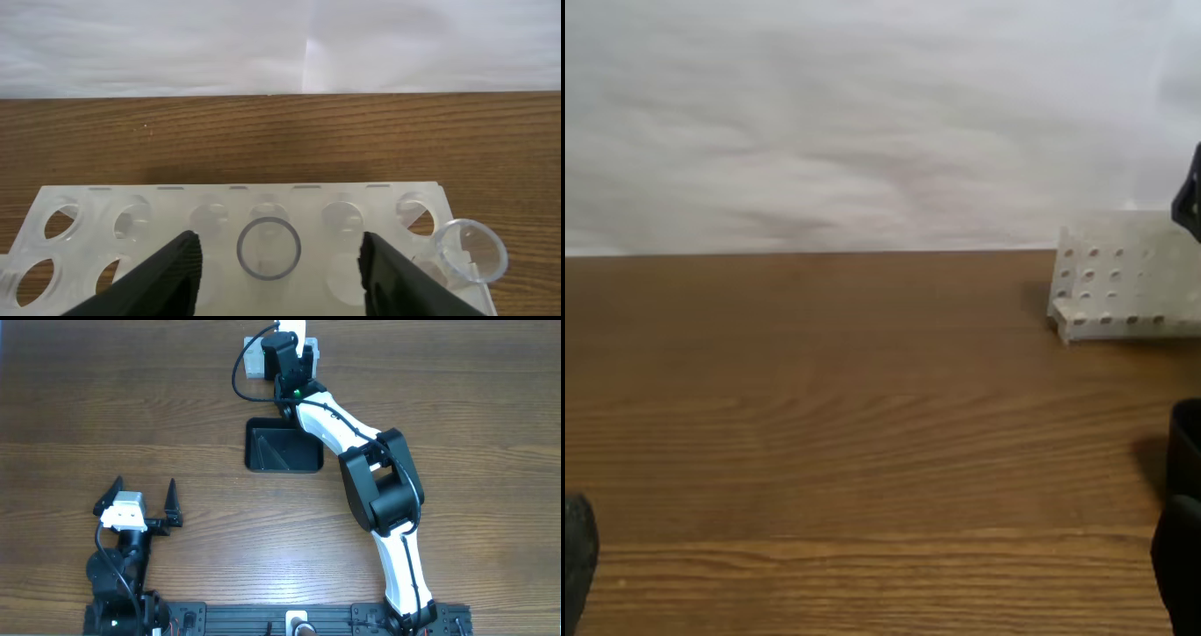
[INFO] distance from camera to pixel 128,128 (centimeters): 26
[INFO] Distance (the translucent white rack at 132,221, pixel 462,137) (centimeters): 26
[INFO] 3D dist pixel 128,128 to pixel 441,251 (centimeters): 26
